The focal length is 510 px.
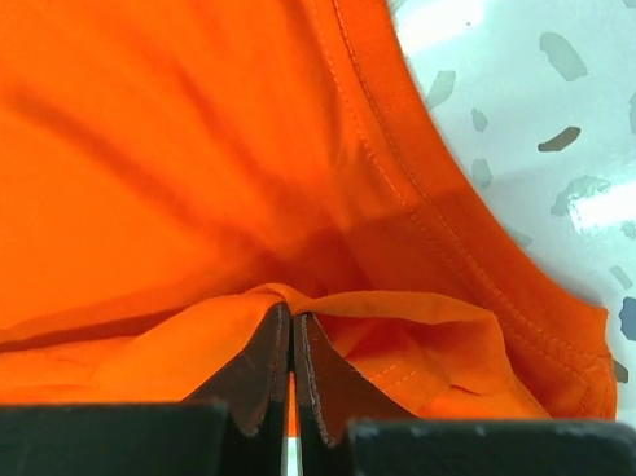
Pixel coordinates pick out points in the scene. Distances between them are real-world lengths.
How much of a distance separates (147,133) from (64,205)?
77 mm

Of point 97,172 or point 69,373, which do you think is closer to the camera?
point 97,172

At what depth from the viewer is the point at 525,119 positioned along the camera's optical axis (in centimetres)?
18.6

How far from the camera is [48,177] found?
0.884 ft

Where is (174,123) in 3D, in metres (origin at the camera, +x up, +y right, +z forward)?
(0.052, -0.065, 0.228)

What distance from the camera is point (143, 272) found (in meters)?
0.271

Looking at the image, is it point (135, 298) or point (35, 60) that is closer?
point (35, 60)

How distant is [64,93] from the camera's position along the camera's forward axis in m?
0.242

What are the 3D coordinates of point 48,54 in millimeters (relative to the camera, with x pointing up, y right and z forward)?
(87, -128, 238)

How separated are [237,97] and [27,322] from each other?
22.1 centimetres

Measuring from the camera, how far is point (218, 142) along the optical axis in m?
0.224

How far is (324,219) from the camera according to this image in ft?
0.734

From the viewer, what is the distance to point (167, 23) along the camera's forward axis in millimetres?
213

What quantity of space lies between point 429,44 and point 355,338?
0.114 meters

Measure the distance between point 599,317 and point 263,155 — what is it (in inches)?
5.80

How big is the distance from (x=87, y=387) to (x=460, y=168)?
255 millimetres

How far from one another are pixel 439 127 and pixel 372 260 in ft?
0.205

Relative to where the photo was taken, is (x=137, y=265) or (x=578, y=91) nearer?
(x=578, y=91)

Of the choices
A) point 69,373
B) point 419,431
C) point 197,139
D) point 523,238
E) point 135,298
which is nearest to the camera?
point 419,431

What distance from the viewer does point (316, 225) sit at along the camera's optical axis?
0.227 meters

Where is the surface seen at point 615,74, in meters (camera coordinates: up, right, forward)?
(0.054, 0.098, 0.172)

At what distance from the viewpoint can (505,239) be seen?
0.656ft

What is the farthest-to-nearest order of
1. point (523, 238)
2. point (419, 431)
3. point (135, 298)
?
point (135, 298) → point (523, 238) → point (419, 431)
